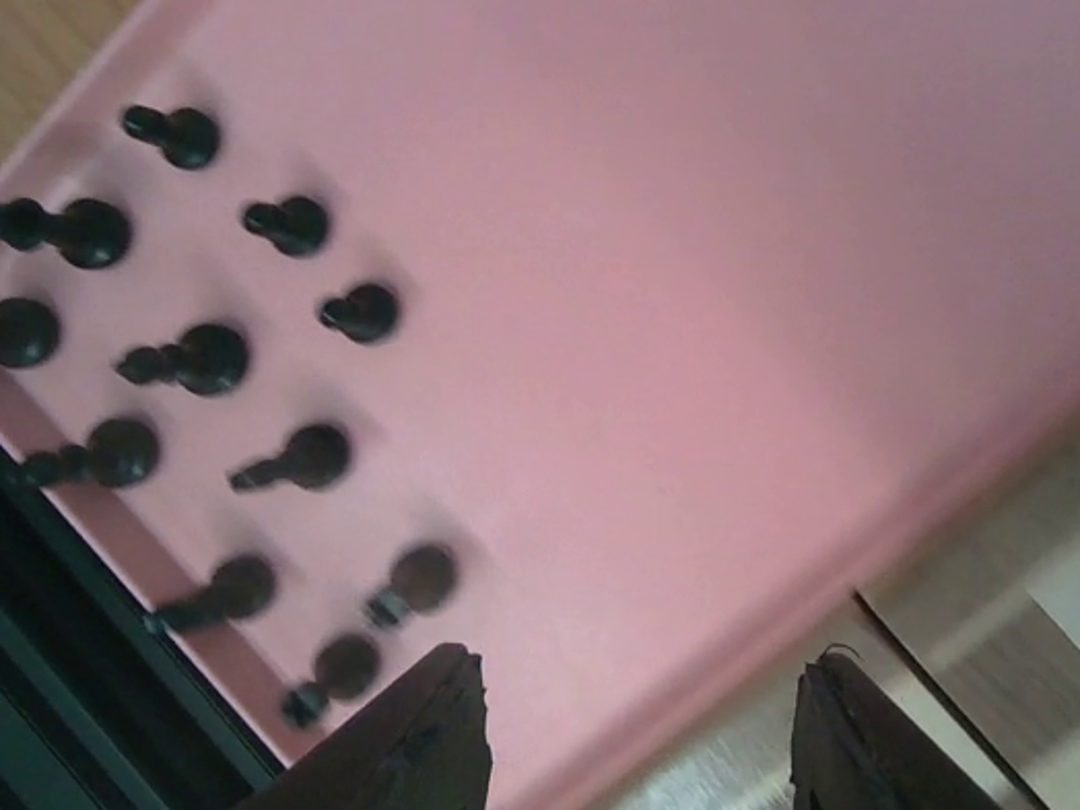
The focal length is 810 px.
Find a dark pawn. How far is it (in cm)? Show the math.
Position in the image: (209, 359)
Opposite edges: (122, 359), (248, 359)
Span in pixels = 248 - 122 = 126 px
Physical span: about 3.2 cm
Distance from the camera = focal length * physical span / span in pixels = 810 * 3.2 / 126 = 20.6 cm
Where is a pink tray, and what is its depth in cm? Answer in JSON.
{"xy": [767, 219], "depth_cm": 19.4}
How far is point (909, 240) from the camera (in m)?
0.190
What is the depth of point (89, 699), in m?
0.240
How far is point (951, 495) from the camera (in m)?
0.189
